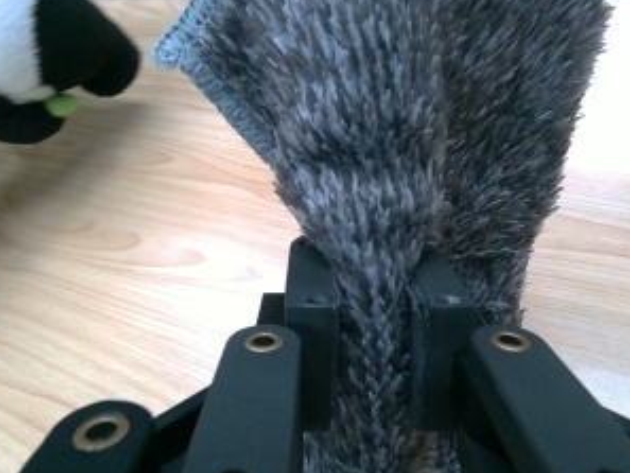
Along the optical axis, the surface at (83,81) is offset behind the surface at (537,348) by 226 mm.
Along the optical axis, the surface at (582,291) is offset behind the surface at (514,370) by 132 mm.
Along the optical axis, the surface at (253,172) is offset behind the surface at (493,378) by 225 mm.
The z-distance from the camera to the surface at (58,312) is 267 mm.
